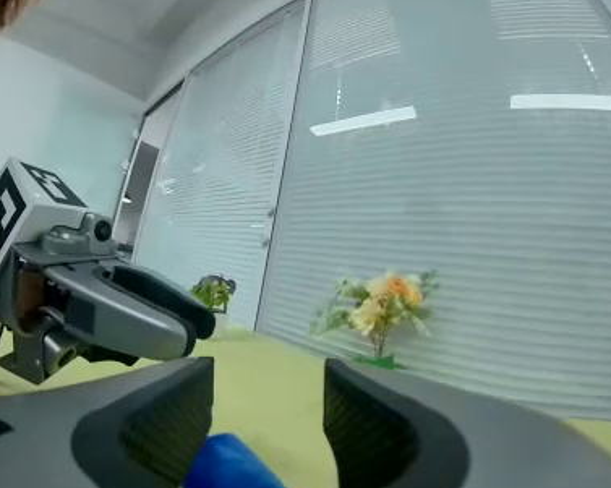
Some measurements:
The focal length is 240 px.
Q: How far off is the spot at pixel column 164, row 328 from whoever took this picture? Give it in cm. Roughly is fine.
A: 11
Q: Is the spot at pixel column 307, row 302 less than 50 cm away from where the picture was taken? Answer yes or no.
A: no
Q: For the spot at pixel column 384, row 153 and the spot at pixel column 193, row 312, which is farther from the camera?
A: spot at pixel column 384, row 153
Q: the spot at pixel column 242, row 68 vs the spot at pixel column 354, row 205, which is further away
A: spot at pixel column 242, row 68
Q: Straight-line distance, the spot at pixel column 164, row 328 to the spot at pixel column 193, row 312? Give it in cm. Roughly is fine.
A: 5
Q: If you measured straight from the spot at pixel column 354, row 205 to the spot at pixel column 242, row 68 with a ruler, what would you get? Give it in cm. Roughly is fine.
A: 107
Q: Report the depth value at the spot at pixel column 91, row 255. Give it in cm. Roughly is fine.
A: 14
